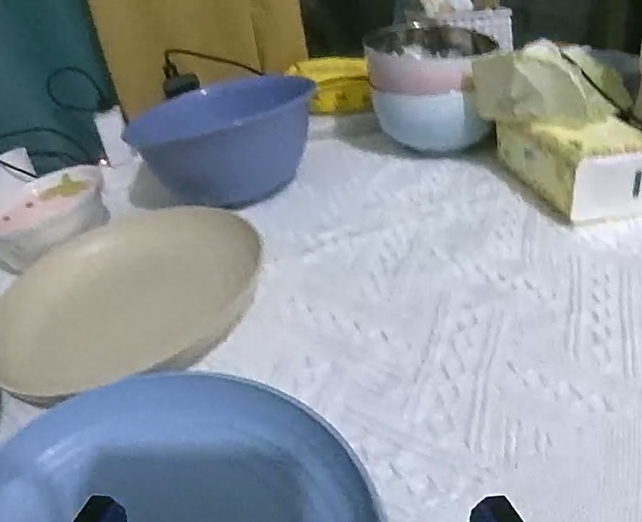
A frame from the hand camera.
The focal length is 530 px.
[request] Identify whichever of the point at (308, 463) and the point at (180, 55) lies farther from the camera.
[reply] point at (180, 55)
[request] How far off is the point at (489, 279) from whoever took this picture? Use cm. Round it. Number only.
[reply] 30
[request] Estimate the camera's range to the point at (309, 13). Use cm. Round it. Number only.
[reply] 80
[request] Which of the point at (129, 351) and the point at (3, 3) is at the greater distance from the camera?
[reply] point at (3, 3)
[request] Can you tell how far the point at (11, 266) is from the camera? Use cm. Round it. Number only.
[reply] 39
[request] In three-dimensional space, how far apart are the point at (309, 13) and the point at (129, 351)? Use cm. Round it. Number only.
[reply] 70
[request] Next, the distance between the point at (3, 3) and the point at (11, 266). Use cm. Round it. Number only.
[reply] 33
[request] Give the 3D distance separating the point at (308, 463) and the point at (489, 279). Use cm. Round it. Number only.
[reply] 16
